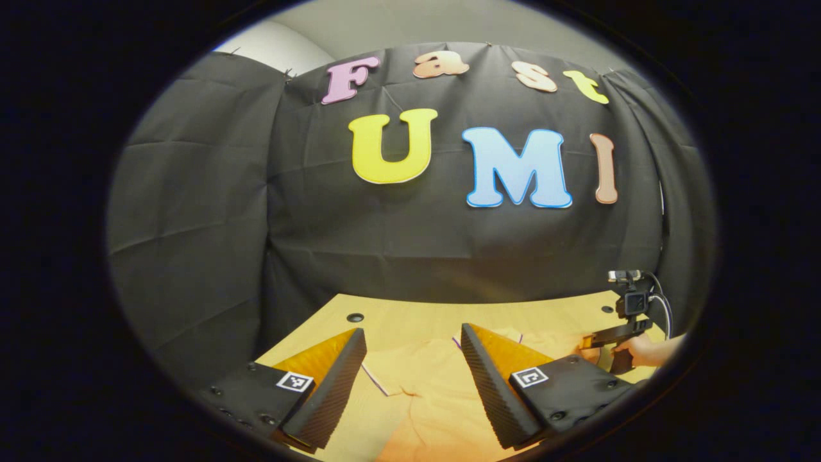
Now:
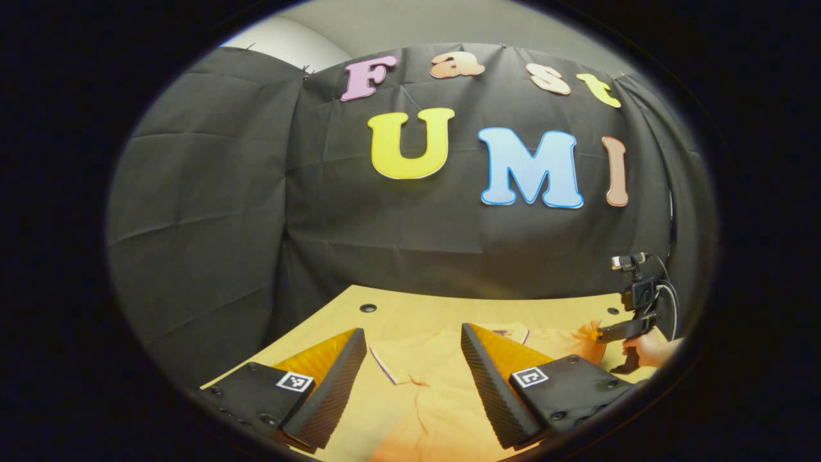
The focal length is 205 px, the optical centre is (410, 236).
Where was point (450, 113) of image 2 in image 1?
[433, 113]
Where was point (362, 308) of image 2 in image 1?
[349, 317]
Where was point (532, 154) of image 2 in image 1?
[518, 153]
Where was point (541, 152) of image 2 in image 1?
[528, 151]
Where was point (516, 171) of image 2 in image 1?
[501, 171]
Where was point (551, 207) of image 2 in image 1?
[539, 207]
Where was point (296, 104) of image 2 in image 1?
[277, 108]
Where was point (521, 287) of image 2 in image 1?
[511, 290]
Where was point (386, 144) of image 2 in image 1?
[367, 147]
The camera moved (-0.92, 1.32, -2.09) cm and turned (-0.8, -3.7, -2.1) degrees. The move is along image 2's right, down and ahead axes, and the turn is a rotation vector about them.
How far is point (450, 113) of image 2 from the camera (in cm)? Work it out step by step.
Match in image 1: (433, 113)
Lens distortion: too large to triangulate
Depth by eye ≈ 61.3 cm
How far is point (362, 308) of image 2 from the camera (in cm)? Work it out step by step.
Match in image 1: (349, 317)
Lens distortion: too large to triangulate
Depth by eye ≈ 62.8 cm
